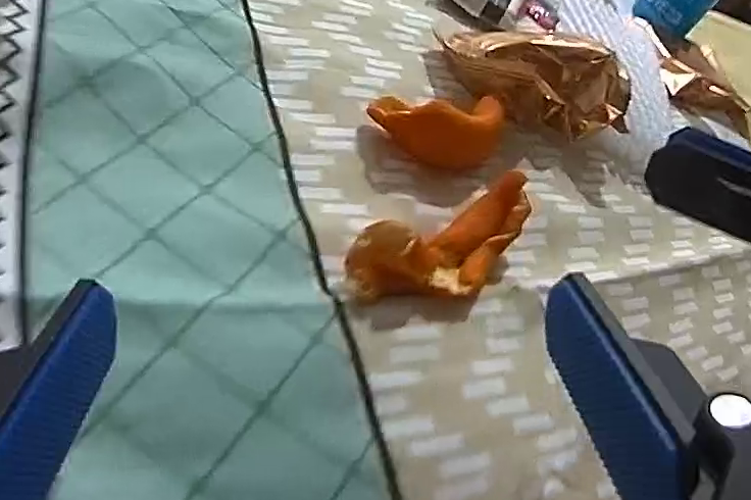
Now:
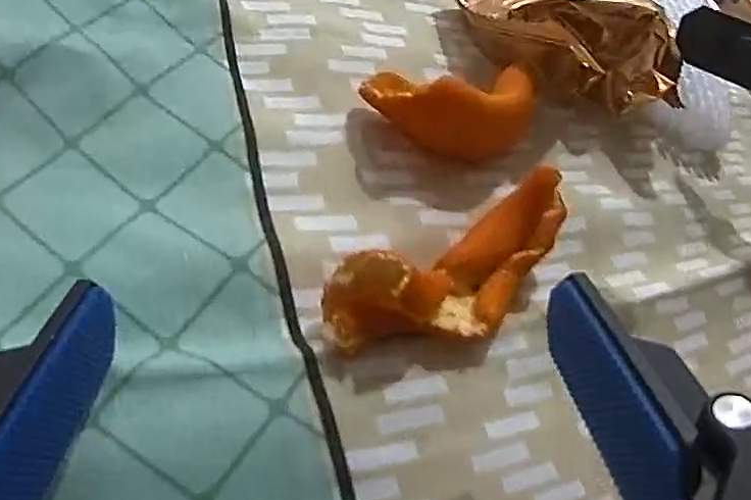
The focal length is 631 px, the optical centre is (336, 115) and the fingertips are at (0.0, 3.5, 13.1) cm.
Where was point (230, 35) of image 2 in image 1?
[261, 62]
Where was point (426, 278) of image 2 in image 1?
[424, 247]
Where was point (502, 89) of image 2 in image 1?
[480, 112]
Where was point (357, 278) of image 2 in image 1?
[374, 242]
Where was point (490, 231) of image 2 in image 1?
[470, 220]
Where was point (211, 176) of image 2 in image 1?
[254, 169]
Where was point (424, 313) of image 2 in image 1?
[424, 273]
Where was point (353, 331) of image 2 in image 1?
[371, 282]
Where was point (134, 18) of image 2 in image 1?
[185, 44]
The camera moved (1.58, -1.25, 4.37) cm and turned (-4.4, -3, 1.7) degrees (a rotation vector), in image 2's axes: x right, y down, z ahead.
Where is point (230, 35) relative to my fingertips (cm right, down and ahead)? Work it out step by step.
In image 1: (261, 62)
Lens distortion: small
Corrected for the turn = (261, 62) rotated by (4.4, 3, -1.7) degrees = (292, 15)
Disparity in x = 292 - 230 = 62 px
Pixels from centre = 292 - 336 = -44 px
Depth = (focal length * move right - pixels from centre * move ahead) / disparity = (631 * 1.58 - (-44) * 4.37) / 62 = (996.98 - (-192.28)) / 62 = 1189.26 / 62 = 19.2 cm
Right of the camera = (x - centre x) * depth / focal length = (230 - 336) * 19.2 / 631 = -3.2 cm
Down from the camera = (y - centre y) * depth / focal length = (35 - 115) * 19.2 / 631 = -2.4 cm
From the fingertips = (right, down, depth) - fingertips = (-3.2, -2.4, 19.2) - (0.0, 3.5, 13.1) = (-3.2, -5.9, 6.1) cm
Between the fingers? no
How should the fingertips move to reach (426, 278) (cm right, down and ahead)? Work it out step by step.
In image 1: (424, 247)
Lens distortion: small
Corrected for the turn = (424, 247) rotated by (4.4, 3, -1.7) degrees = (460, 195)
Disparity in y = 195 - 278 = -83 px
Pixels from centre = 195 - 115 = 80 px
Depth = (focal length * move down - pixels from centre * move ahead) / disparity = (631 * (-1.25) - 80 * 4.37) / (-83) = (-788.75 - 349.6) / (-83) = -1138.35 / (-83) = 13.7 cm
Right of the camera ~ 2.0 cm
Down from the camera ~ 3.7 cm
From the fingertips = (right, down, depth) - fingertips = (2.0, 3.7, 13.7) - (0.0, 3.5, 13.1) = (2.0, 0.2, 0.6) cm
Between the fingers? maybe
